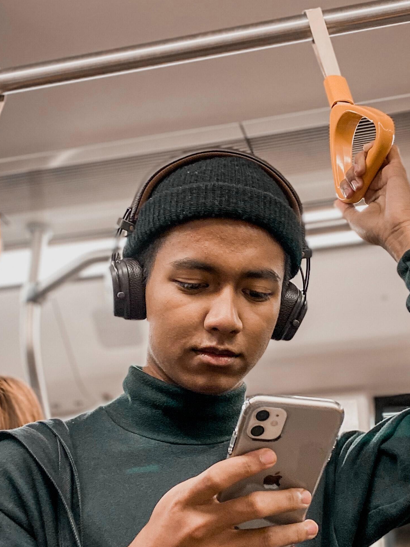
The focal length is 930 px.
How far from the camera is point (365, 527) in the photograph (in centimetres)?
130

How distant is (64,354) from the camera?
4.08 meters

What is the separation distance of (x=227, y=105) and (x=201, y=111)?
0.08 metres

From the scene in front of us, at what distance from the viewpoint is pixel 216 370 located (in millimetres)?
1265

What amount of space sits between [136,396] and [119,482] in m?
0.14

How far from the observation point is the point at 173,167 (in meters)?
1.41

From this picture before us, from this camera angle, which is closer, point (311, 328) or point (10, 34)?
point (10, 34)

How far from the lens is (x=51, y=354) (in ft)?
13.5

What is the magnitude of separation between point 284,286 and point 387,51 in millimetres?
1210

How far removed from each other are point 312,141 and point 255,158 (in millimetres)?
1355

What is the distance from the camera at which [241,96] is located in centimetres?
260

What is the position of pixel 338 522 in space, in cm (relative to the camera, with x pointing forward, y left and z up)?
(130, -19, -35)

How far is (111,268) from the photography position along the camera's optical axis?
4.74ft

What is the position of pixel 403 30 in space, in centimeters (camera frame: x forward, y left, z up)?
(236, -49, 60)

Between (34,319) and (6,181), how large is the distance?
0.44 meters

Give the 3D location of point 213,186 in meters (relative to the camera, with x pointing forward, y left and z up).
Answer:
(1.32, -0.01, 0.12)

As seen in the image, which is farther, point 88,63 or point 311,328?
point 311,328

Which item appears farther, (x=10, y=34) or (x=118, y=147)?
(x=118, y=147)

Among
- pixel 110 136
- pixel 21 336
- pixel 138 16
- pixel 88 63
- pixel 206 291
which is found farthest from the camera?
pixel 21 336

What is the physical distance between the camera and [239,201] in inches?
51.3

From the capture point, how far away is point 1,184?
9.85 feet

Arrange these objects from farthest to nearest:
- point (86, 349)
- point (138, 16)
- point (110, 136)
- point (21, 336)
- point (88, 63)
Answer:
point (86, 349), point (21, 336), point (110, 136), point (138, 16), point (88, 63)

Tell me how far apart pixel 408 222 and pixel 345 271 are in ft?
6.60
